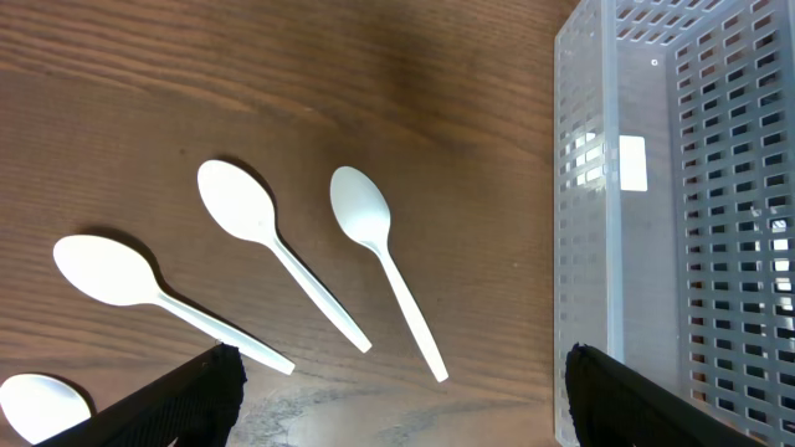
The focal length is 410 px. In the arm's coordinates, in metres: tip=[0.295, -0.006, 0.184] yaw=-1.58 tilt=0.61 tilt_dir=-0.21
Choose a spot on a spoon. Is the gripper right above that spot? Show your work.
Spoon: at (360, 206)
Spot straight below the gripper: (359, 310)
Gap right in the image ≈ -0.002 m
Gap up in the image ≈ 0.073 m
Image right, in the arm's axes = (cos(yaw), sin(yaw)) = (cos(-1.58), sin(-1.58)) = (-0.009, -1.000)
Image up, in the arm's axes = (-sin(yaw), cos(yaw)) = (1.000, -0.009)
Move = gap right × image right + gap up × image up = -0.002 × (-0.009, -1.000) + 0.073 × (1.000, -0.009) = (0.073, 0.001) m
Goal = tip + move = (0.295, -0.006) + (0.073, 0.001) = (0.368, -0.005) m
Distance to move = √(0.073² + 0.001²) = 0.073 m
Lined up (within 0.02 m)? 0.073 ≥ 0.02, so no
